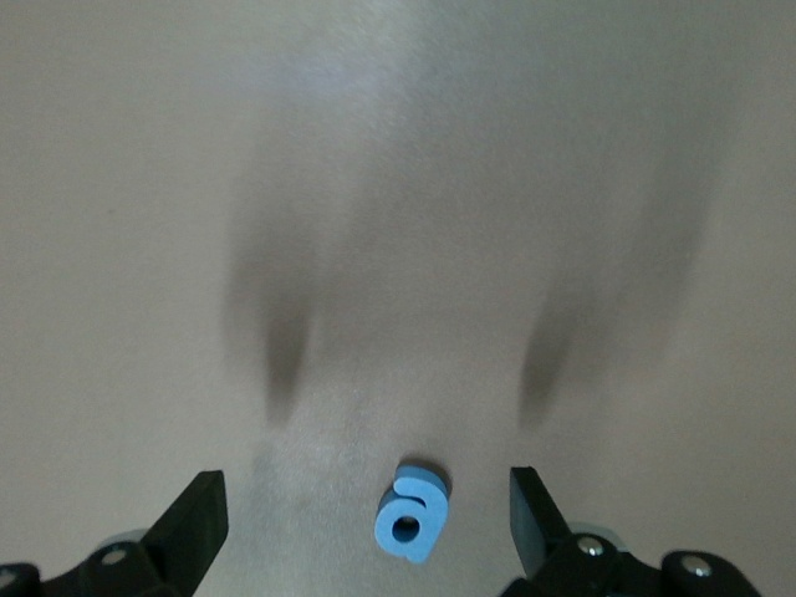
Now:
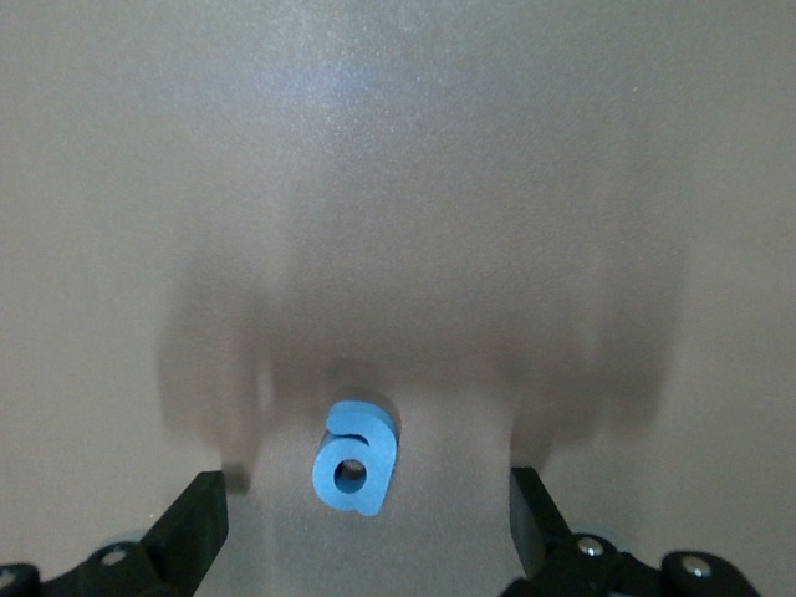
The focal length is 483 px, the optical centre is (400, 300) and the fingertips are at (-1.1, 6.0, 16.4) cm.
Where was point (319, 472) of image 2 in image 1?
[381, 522]
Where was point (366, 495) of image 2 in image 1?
[416, 546]
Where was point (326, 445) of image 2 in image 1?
[390, 502]
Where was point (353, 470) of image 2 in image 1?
[409, 523]
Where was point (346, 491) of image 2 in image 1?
[400, 540]
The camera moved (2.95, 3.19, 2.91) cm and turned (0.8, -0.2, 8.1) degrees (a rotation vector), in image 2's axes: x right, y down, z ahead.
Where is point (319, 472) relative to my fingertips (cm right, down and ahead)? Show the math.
Same point in image 1: (381, 522)
Lens distortion: small
With the camera's turn undone = (381, 522) rotated by (-0.8, 0.2, -8.1) degrees = (415, 531)
Disparity in x = 415 - 319 = 96 px
Pixels from centre = 415 - 400 = 15 px
Depth = (focal length * move right - pixels from centre * move ahead) / disparity = (483 * 2.95 - 15 * 2.91) / 96 = (1424.85 - 43.65) / 96 = 1381.2 / 96 = 14.4 cm
Right of the camera = (x - centre x) * depth / focal length = (319 - 400) * 14.4 / 483 = -2.4 cm
Down from the camera = (y - centre y) * depth / focal length = (472 - 300) * 14.4 / 483 = 5.1 cm
Offset = (right, down, depth) - fingertips = (-2.4, 5.1, 14.4) - (-1.1, 6.0, 16.4) = (-1.3, -0.9, -2.0) cm
If I closed now, would that point be between the fingertips? maybe
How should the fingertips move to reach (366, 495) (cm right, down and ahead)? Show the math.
Same point in image 1: (416, 546)
Lens distortion: small
With the camera's turn undone = (416, 546) rotated by (-0.8, 0.2, -8.1) degrees = (453, 550)
Disparity in x = 453 - 366 = 87 px
Pixels from centre = 453 - 400 = 53 px
Depth = (focal length * move right - pixels from centre * move ahead) / disparity = (483 * 2.95 - 53 * 2.91) / 87 = (1424.85 - 154.23) / 87 = 1270.62 / 87 = 14.6 cm
Right of the camera = (x - centre x) * depth / focal length = (366 - 400) * 14.6 / 483 = -1.0 cm
Down from the camera = (y - centre y) * depth / focal length = (495 - 300) * 14.6 / 483 = 5.9 cm
Offset = (right, down, depth) - fingertips = (-1.0, 5.9, 14.6) - (-1.1, 6.0, 16.4) = (0.1, -0.1, -1.8) cm
If I closed now, would that point be between the fingertips? yes
